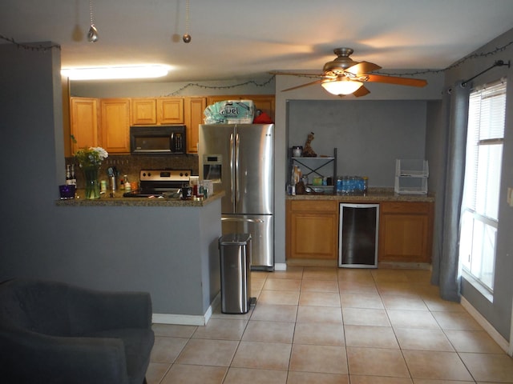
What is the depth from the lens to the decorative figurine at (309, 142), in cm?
562.5
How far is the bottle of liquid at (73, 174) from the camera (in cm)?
598.2
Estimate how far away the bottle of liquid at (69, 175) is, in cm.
596.1
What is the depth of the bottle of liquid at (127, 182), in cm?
610.5
